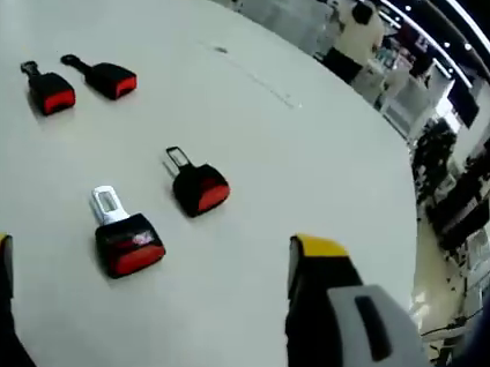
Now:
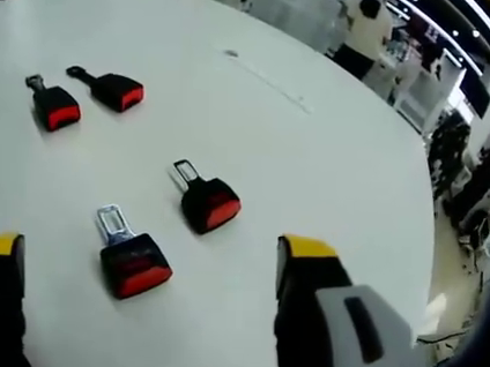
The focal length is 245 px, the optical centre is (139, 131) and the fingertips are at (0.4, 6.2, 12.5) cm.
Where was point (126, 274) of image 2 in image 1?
[121, 253]
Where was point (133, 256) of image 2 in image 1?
[127, 236]
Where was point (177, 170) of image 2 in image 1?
[169, 156]
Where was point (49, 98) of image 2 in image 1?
[44, 83]
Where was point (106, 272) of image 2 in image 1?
[101, 252]
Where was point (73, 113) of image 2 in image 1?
[68, 99]
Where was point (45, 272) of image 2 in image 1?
[38, 254]
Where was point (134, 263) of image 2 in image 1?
[128, 242]
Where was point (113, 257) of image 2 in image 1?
[107, 237]
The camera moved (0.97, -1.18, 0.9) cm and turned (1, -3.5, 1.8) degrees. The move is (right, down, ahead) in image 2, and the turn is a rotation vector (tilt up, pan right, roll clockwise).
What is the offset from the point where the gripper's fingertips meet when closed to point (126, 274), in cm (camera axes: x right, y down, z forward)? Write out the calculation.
In image 1: (121, 253)
Lens distortion: too large to triangulate
Depth by eye: about 16.6 cm
Right of the camera: about -1.0 cm
Down from the camera: about 11.0 cm
Offset = (right, down, depth) - fingertips = (-1.0, 11.0, 16.6) - (0.4, 6.2, 12.5) = (-1.4, 4.8, 4.1) cm
Between the fingers? no
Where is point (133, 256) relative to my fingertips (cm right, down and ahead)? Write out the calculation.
In image 1: (127, 236)
Lens distortion: too large to triangulate
Depth by eye: about 17.9 cm
Right of the camera: about -0.5 cm
Down from the camera: about 10.1 cm
Offset = (right, down, depth) - fingertips = (-0.5, 10.1, 17.9) - (0.4, 6.2, 12.5) = (-0.9, 3.9, 5.4) cm
Between the fingers? no
